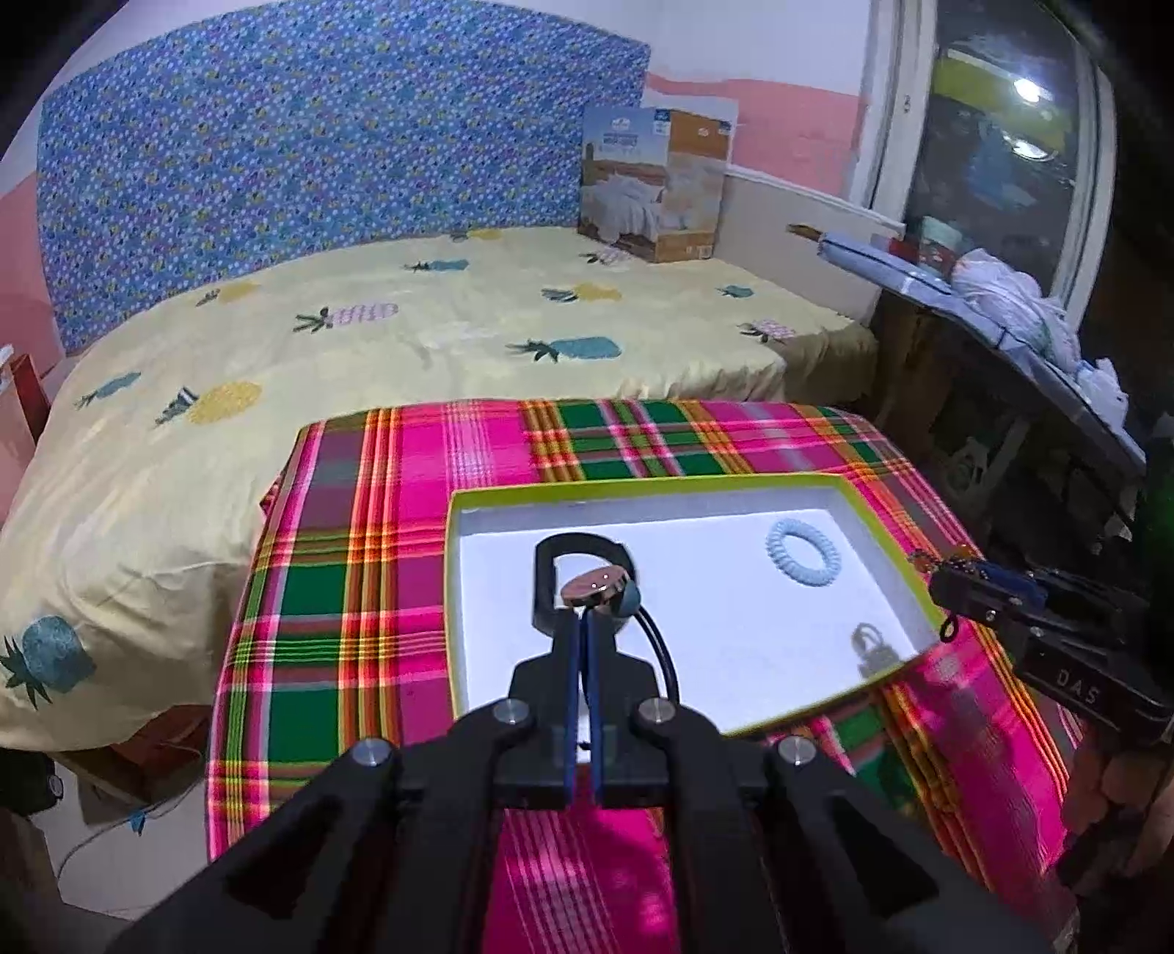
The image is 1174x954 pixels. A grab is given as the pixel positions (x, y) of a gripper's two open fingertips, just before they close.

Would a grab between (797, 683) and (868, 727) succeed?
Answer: Yes

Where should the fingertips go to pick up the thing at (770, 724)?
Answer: [[833, 682], [852, 721]]

